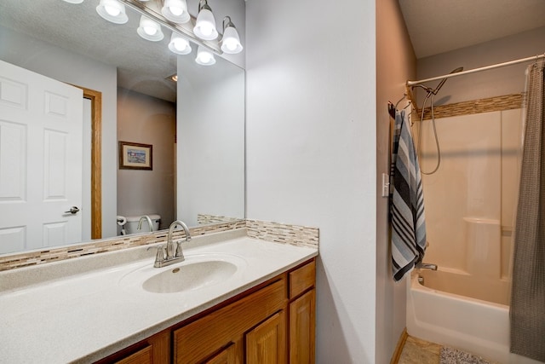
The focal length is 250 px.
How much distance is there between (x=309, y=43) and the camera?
147 centimetres

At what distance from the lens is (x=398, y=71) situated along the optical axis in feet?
5.64

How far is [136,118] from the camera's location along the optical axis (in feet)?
4.26

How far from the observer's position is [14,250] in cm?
90

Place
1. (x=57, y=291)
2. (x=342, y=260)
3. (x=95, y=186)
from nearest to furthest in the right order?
(x=57, y=291)
(x=95, y=186)
(x=342, y=260)

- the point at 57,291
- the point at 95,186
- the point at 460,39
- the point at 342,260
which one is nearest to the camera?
the point at 57,291

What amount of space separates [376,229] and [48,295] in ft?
4.48

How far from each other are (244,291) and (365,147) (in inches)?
35.4

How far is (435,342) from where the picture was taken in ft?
6.04

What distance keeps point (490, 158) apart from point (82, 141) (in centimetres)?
298

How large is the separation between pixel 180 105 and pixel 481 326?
2.49m

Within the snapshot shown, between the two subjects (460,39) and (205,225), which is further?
(460,39)

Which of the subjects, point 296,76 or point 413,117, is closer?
point 296,76

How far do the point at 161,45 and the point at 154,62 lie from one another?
0.11m

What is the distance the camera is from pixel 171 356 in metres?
0.72

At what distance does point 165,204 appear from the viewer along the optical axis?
1418 millimetres

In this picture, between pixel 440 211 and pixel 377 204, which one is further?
pixel 440 211

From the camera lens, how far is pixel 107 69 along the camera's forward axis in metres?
1.19

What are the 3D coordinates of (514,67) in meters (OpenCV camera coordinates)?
(2.07, -0.97, 2.10)

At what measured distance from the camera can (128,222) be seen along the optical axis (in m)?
1.24

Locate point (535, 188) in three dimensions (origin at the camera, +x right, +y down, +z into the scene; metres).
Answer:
(1.66, 0.04, 1.55)

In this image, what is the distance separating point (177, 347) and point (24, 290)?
626 millimetres

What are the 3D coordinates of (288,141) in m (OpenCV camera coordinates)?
(0.10, -0.26, 1.54)
